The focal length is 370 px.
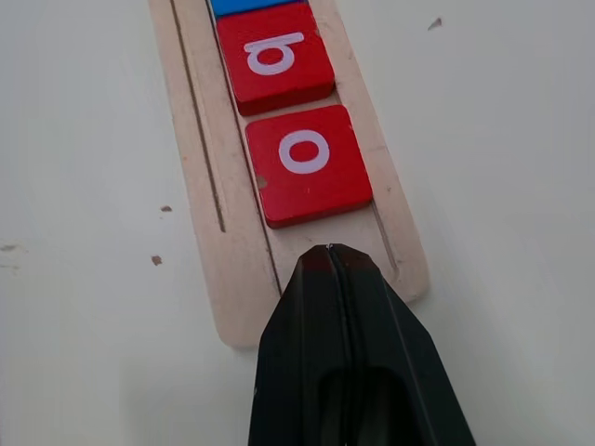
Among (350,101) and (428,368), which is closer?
(428,368)

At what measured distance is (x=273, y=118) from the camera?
0.110 meters

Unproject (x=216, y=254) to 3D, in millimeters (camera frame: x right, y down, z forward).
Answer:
(-22, 9, 104)

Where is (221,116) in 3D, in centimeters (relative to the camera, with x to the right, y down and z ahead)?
(-2.2, -3.3, 11.4)

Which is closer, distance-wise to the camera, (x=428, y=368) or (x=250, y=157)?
(x=428, y=368)

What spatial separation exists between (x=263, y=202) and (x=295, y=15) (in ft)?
0.208

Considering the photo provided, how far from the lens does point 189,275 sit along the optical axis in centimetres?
11.1

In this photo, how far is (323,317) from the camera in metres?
0.067

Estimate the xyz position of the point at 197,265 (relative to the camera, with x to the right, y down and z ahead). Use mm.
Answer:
(-29, 13, 112)

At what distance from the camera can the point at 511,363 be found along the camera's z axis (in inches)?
4.20

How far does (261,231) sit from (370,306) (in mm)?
47

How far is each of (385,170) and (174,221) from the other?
0.067 metres

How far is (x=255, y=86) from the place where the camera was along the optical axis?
111 mm

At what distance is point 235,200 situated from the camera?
0.354ft

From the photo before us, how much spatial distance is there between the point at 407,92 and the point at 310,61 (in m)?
0.037

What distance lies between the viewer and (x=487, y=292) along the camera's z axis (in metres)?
0.110

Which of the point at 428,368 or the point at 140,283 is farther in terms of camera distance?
the point at 140,283

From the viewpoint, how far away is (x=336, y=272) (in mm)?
76

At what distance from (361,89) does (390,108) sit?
1.3cm

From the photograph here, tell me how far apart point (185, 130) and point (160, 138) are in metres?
0.014

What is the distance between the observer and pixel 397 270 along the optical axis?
104 mm
